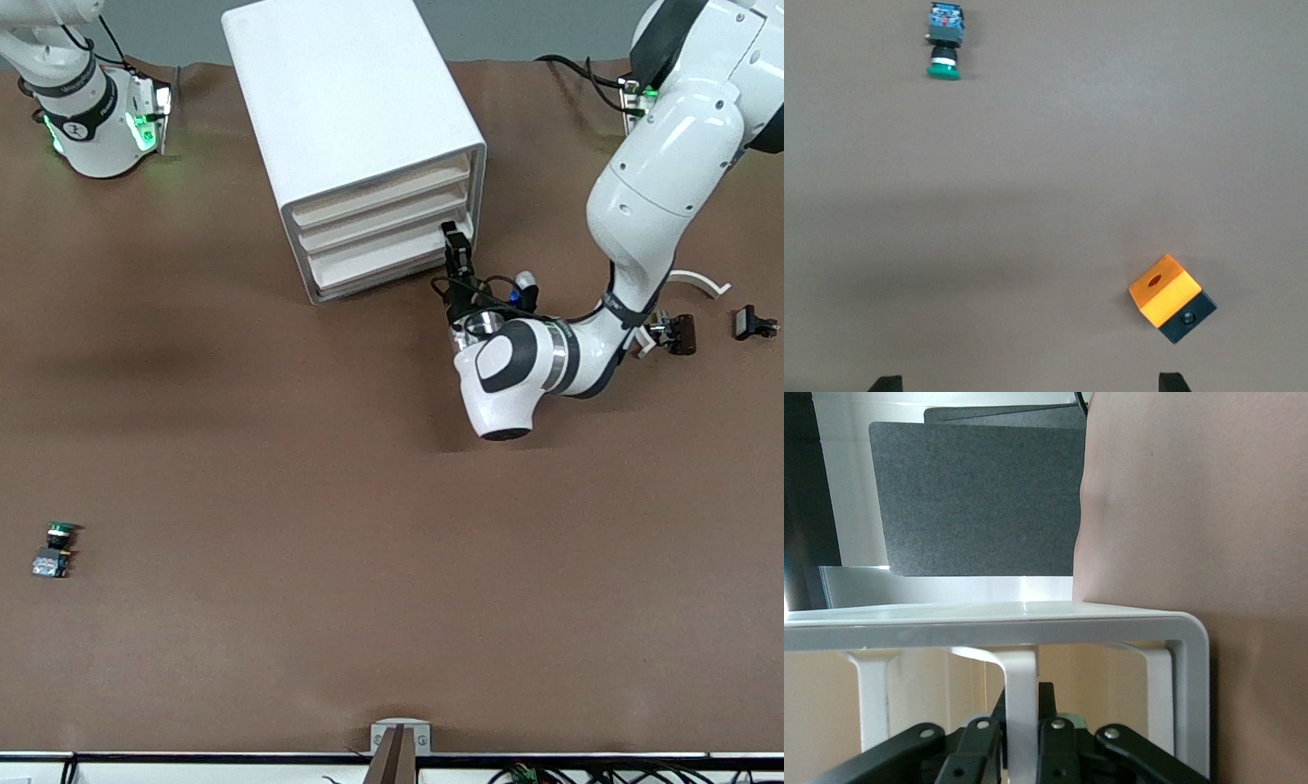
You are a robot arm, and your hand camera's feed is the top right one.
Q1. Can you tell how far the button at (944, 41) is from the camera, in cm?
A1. 50.9 cm

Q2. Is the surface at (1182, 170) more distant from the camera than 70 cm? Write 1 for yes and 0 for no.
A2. 0

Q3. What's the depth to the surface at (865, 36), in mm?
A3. 530 mm

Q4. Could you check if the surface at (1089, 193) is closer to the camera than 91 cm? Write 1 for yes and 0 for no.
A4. 1

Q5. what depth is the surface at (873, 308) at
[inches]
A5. 22.7 in

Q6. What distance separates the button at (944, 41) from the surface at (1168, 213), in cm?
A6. 34.3 cm

